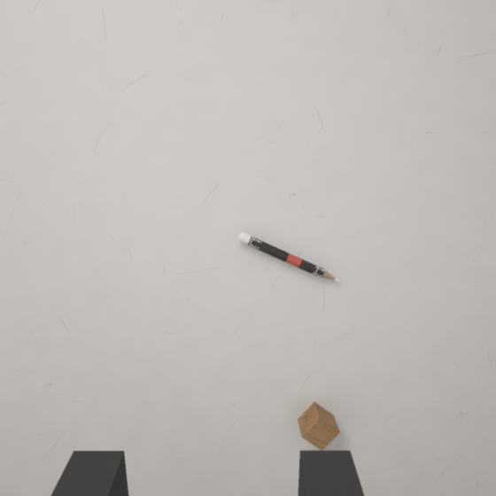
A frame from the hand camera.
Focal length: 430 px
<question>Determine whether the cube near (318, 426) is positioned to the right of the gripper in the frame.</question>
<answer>Yes</answer>
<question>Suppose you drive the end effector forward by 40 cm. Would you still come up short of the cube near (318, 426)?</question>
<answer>No</answer>
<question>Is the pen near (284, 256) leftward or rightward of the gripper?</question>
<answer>Right</answer>
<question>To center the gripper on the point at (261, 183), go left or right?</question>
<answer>Right</answer>
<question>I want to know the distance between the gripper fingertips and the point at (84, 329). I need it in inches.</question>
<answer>Approximately 10.4 in</answer>
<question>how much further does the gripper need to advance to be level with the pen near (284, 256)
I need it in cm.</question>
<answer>Approximately 22.3 cm</answer>
